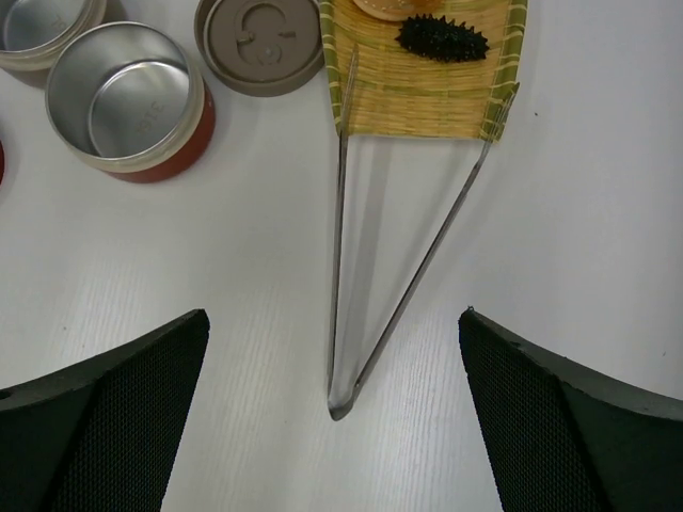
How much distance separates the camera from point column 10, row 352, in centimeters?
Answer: 33.1 cm
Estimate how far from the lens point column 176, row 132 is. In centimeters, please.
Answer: 30.3 cm
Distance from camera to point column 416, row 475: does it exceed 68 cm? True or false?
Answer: false
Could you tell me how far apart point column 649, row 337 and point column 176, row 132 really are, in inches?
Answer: 15.6 in
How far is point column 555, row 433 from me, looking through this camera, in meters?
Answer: 0.084 m
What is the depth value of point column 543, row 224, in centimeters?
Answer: 34.1 cm
